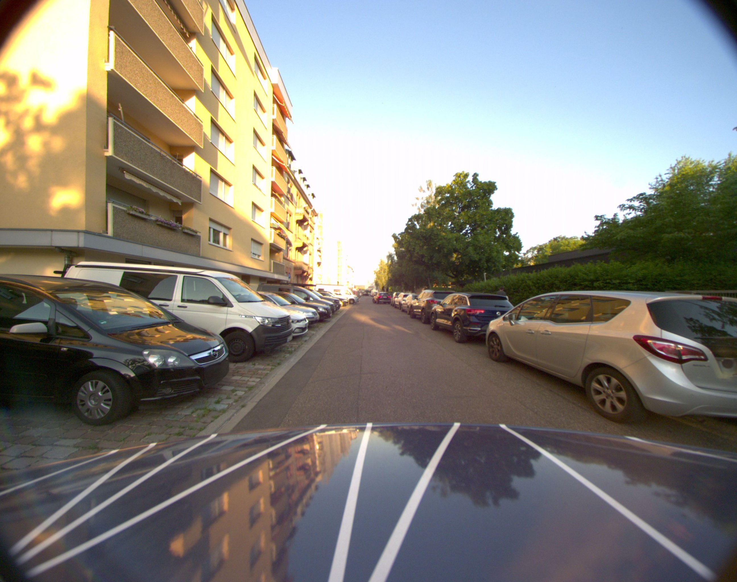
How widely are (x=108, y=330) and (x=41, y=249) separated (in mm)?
5811

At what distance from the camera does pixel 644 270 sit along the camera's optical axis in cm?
882

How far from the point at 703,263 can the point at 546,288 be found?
507 cm

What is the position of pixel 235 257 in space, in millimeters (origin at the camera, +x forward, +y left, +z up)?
(16925, 8764, 2392)

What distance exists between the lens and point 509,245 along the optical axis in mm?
25365

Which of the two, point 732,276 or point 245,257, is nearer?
point 732,276

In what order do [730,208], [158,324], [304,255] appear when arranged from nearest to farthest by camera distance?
[158,324]
[730,208]
[304,255]

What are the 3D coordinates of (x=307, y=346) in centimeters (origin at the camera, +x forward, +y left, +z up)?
(817, 198, -167)

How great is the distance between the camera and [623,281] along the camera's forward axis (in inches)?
336

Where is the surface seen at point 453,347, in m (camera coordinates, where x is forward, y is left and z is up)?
(7.83, -2.51, -1.62)

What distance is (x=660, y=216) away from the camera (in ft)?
30.3

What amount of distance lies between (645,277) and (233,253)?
19701 millimetres

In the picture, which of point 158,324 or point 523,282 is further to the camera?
point 523,282

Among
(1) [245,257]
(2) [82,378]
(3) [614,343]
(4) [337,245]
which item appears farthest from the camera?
(4) [337,245]

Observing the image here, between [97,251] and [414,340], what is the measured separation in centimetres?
999

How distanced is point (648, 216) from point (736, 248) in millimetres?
3089

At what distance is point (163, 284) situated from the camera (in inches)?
216

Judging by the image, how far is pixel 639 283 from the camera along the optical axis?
8.57 m

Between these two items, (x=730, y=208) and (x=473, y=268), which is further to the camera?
(x=473, y=268)

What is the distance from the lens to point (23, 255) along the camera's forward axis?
7881 millimetres

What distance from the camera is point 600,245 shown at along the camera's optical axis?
1139 centimetres

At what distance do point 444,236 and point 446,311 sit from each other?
45.6 feet

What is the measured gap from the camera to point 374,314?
736 inches
